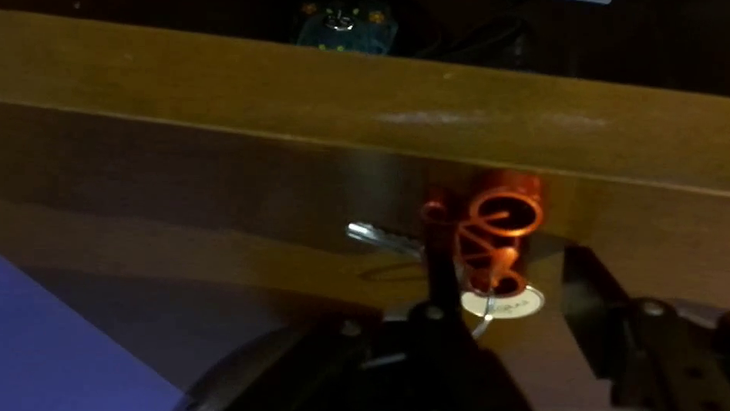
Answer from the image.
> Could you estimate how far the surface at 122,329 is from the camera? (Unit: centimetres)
Depth: 30.4 cm.
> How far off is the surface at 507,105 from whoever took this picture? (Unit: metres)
Around 0.145 m.
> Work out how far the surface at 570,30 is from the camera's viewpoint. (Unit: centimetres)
About 54.4 cm.
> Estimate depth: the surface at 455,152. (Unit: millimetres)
Roughly 139 mm.
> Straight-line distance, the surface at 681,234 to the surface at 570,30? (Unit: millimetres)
Somewhere around 450 mm.
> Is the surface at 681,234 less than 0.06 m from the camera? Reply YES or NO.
NO
